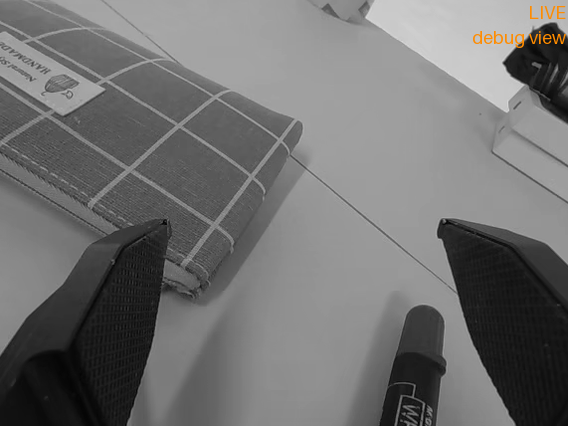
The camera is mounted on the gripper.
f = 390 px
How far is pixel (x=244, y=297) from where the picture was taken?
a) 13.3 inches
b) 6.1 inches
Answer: b) 6.1 inches
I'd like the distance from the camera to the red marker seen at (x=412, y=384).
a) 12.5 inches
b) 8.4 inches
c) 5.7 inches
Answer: c) 5.7 inches
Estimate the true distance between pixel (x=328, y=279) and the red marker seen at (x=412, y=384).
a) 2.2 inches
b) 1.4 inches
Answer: a) 2.2 inches
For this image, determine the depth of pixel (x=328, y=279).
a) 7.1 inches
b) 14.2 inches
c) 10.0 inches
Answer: a) 7.1 inches
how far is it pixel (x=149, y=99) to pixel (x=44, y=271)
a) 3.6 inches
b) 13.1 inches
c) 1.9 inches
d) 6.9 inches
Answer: a) 3.6 inches
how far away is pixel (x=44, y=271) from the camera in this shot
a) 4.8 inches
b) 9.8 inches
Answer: a) 4.8 inches
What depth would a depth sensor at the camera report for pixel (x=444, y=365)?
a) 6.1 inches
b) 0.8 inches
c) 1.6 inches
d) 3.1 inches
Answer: a) 6.1 inches
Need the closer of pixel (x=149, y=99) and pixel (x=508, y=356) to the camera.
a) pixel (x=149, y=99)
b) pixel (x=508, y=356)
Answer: b) pixel (x=508, y=356)
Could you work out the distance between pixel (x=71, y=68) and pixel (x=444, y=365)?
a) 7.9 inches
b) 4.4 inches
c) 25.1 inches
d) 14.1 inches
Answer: a) 7.9 inches
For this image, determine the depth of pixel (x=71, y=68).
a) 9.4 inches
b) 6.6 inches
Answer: b) 6.6 inches
